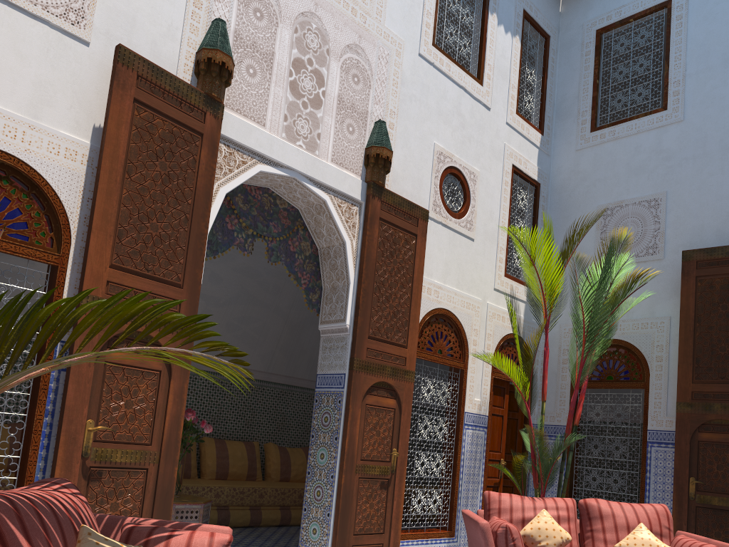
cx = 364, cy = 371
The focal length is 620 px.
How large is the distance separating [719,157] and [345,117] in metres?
2.89

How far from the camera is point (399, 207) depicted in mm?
4119

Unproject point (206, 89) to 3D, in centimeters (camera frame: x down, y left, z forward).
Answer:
(-141, 79, 311)

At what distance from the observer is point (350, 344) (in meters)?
3.86

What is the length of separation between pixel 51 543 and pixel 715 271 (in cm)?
452

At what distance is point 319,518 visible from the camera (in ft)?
12.5

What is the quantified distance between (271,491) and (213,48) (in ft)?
11.6

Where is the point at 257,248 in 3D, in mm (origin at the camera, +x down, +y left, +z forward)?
(-1220, 1062, 6183)

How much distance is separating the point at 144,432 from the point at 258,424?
3317 mm

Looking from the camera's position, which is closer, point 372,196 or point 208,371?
point 372,196

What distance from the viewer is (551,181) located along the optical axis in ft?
18.6

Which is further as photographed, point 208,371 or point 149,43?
point 208,371

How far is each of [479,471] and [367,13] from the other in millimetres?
3307

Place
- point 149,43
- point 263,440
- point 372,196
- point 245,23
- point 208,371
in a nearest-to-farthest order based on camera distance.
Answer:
point 149,43, point 245,23, point 372,196, point 208,371, point 263,440

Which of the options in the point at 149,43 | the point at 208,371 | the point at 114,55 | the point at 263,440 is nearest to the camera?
the point at 114,55

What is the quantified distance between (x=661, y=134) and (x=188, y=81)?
12.5 feet

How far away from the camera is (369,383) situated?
3895mm

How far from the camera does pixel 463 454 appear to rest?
4.69m

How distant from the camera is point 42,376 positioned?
103 inches

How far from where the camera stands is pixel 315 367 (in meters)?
6.69

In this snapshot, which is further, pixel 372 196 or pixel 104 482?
pixel 372 196

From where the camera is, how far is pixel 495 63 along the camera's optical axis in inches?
200

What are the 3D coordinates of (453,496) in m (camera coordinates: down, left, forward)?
(0.92, -0.66, 4.62)
